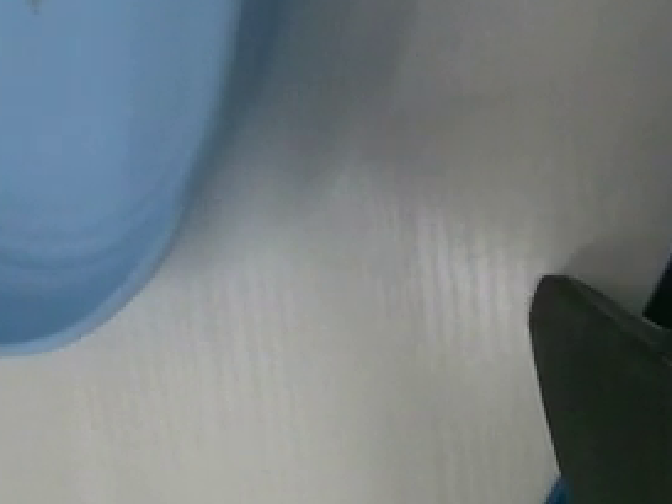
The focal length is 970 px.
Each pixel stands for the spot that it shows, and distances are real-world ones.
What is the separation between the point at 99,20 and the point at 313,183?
0.060 meters

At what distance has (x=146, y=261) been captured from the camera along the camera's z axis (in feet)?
0.555

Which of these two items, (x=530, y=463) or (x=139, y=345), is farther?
(x=139, y=345)

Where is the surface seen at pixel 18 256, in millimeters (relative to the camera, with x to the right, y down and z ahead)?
(-76, 1, 227)

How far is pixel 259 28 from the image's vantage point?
0.159 metres

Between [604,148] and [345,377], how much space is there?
0.068m

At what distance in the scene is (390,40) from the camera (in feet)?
0.517

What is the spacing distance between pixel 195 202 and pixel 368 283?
0.043 metres

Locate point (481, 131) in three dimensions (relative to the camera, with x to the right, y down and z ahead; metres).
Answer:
(0.023, -0.019, 0.152)

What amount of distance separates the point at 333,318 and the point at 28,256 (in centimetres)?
8.4

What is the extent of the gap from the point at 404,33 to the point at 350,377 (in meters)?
0.065

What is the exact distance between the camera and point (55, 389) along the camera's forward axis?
9.65 inches

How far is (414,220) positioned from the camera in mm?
165

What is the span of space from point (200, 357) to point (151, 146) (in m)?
0.047

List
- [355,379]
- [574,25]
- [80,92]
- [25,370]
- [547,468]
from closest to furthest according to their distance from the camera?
[574,25] → [547,468] → [355,379] → [80,92] → [25,370]

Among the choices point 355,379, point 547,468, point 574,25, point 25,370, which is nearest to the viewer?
point 574,25

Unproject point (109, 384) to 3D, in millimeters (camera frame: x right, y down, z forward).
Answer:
(-54, 31, 231)

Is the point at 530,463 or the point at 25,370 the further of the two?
the point at 25,370

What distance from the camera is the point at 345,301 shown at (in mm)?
179

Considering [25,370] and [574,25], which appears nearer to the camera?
[574,25]

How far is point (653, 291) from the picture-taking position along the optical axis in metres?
0.143

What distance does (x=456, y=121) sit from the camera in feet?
0.508

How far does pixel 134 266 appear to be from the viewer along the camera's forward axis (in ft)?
0.569
